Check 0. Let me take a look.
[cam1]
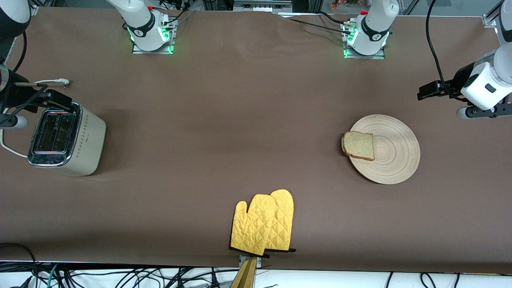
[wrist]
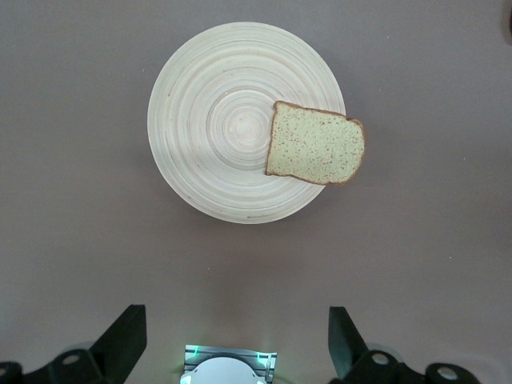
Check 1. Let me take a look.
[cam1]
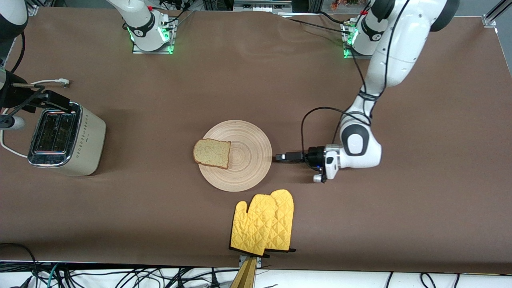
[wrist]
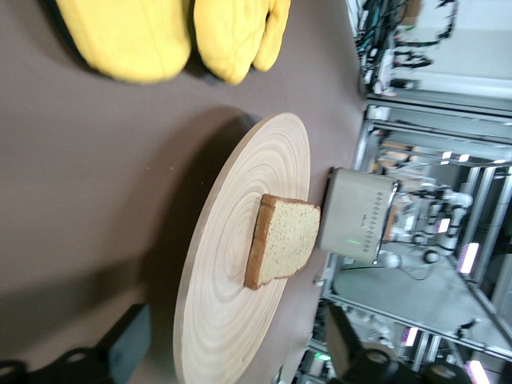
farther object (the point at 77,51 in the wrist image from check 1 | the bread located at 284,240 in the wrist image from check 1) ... bread located at 284,240 in the wrist image from check 1
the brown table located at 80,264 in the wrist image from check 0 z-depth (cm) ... 58.8
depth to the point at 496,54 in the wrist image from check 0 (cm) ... 46.9
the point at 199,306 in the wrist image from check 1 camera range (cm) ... 26.2
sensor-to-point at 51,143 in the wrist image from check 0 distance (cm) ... 51.0
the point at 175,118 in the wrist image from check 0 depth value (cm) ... 47.9
